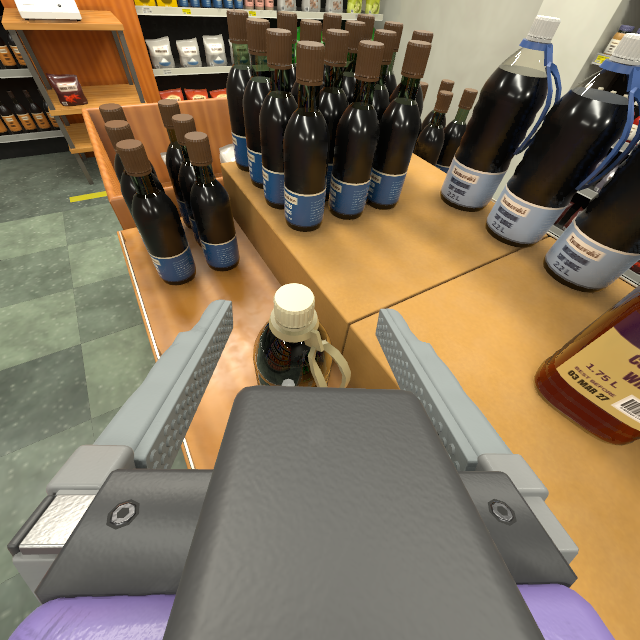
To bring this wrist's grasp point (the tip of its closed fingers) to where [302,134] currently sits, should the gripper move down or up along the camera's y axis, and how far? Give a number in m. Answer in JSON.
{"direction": "up", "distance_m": 0.279}

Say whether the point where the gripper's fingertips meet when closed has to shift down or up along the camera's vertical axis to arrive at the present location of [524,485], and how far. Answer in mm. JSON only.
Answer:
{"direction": "down", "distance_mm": 41}

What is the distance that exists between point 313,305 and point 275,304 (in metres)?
0.03

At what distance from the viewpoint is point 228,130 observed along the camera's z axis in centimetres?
139.6

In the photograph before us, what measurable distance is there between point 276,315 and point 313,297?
3.8 centimetres

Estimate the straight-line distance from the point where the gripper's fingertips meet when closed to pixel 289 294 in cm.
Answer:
10.8

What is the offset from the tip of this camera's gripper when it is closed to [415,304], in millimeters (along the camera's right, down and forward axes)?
(162, -24, 316)

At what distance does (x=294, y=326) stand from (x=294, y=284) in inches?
1.57

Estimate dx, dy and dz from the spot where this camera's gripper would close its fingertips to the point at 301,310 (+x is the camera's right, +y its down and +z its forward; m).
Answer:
(-0.009, -0.007, 0.093)

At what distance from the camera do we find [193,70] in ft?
8.96

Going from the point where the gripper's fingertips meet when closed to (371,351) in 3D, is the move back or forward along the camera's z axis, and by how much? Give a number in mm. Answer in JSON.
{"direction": "forward", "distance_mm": 252}

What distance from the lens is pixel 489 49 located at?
103.74 inches

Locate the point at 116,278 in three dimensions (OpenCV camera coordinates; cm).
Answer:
(-120.8, -24.6, 177.5)

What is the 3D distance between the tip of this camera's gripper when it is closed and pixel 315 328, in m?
0.12

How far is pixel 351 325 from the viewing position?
447mm

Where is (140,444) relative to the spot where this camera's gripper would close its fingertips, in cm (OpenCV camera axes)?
(-3.8, 3.2, -9.3)

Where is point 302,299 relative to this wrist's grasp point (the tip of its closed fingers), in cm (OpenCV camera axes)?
(-0.8, -1.7, 10.2)

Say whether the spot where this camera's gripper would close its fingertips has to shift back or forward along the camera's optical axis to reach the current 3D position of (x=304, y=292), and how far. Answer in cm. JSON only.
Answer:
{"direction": "forward", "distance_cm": 10.7}

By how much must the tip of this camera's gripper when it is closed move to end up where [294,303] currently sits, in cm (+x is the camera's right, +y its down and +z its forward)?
(-1.5, -1.4, 9.8)

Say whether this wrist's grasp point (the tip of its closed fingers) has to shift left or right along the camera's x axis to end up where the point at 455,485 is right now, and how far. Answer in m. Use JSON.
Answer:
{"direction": "right", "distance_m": 0.024}
